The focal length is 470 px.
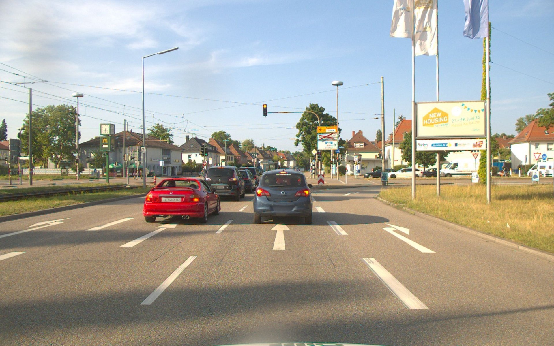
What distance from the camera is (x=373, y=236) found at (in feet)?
35.9

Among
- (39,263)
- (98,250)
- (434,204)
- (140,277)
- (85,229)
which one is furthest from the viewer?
(434,204)

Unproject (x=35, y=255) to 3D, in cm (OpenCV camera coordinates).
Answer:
(-422, 139, 798)

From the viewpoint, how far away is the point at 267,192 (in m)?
12.9

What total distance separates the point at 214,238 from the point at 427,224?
666 cm

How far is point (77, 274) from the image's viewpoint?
21.5ft

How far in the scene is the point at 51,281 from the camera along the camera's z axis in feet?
20.2

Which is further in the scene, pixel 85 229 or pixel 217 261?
pixel 85 229

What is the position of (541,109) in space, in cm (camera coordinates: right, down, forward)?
(3495, -771, 6257)

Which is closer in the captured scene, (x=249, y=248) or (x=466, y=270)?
(x=466, y=270)

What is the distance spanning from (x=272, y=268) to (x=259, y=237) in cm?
324

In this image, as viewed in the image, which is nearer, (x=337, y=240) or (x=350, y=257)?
(x=350, y=257)

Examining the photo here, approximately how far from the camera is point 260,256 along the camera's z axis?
815cm

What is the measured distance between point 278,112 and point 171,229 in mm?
35687

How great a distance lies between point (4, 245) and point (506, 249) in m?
9.86

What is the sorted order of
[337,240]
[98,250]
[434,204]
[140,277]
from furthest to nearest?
[434,204] > [337,240] > [98,250] > [140,277]

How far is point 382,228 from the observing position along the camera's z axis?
40.8 ft

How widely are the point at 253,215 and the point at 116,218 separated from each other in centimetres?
428

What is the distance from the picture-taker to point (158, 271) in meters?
6.86

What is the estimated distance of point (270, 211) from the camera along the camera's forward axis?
12789 mm

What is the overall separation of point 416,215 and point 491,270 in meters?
8.91

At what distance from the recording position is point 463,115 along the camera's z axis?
20.9 metres

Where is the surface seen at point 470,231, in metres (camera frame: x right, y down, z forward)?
(4.86, 1.50, 12.01)
